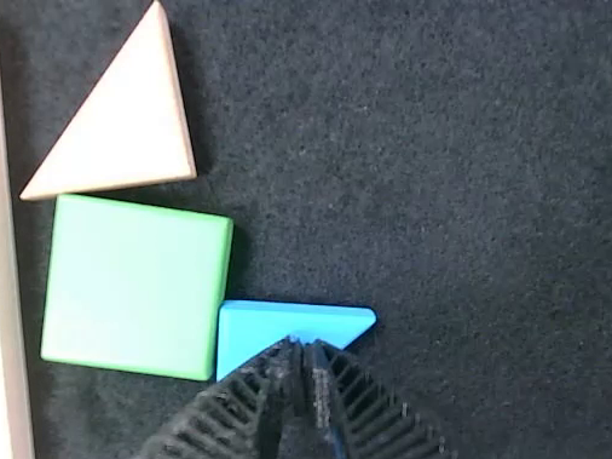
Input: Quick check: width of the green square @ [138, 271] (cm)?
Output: 3.7cm
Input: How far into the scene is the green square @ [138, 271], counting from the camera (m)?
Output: 0.118m
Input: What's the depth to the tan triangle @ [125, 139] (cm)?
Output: 11.8cm
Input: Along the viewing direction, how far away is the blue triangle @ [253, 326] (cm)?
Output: 12.2cm
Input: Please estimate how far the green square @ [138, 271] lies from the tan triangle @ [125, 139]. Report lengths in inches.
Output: 1.1in
